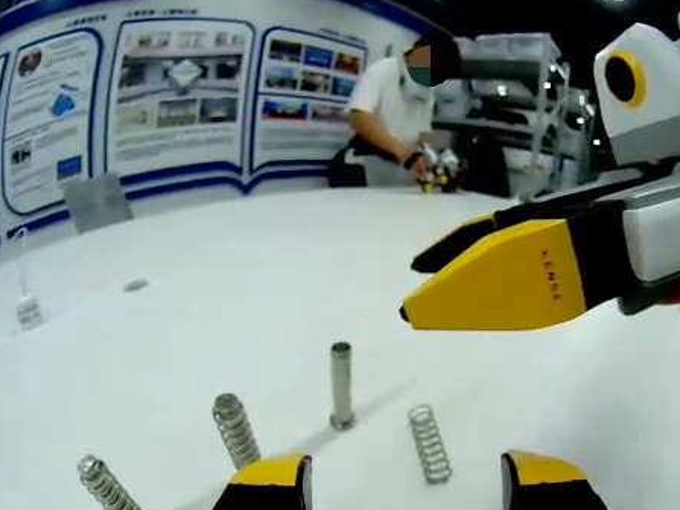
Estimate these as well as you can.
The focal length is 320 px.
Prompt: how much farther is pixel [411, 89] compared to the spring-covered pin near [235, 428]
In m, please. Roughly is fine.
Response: 1.22 m

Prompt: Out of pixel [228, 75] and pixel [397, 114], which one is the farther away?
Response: pixel [228, 75]

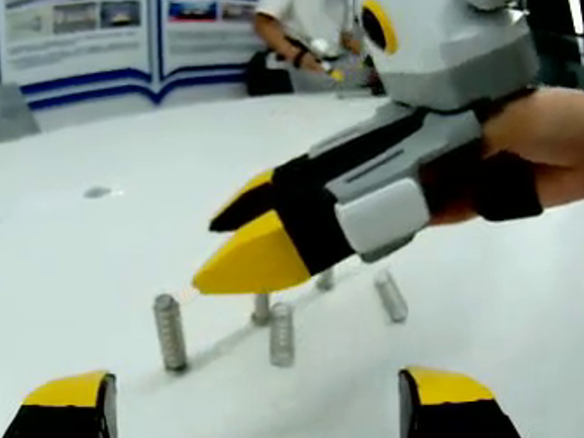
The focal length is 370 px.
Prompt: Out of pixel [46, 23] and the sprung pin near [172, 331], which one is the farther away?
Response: pixel [46, 23]

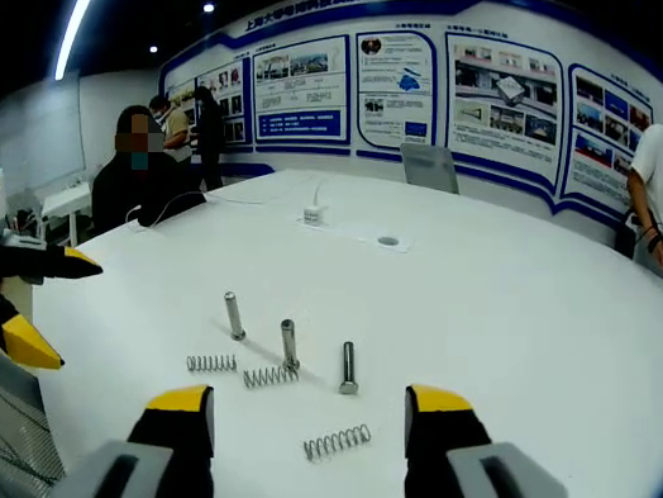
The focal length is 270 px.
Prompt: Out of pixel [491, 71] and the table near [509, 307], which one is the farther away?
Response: pixel [491, 71]

